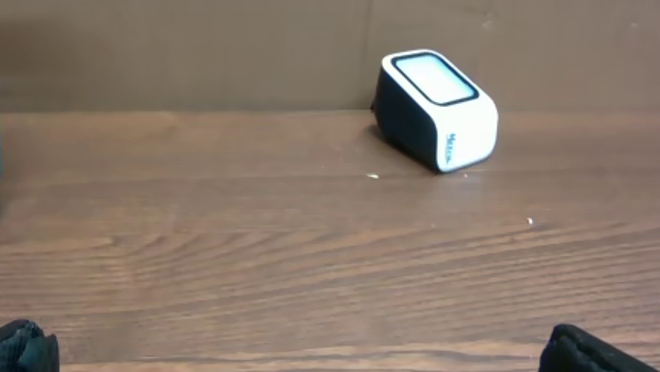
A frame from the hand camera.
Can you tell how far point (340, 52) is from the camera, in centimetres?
60.4 cm
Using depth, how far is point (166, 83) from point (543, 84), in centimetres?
48.5 cm
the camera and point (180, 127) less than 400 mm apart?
no
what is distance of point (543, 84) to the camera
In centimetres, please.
67.0 cm
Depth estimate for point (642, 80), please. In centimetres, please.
68.9 cm
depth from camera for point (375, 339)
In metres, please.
0.320 m
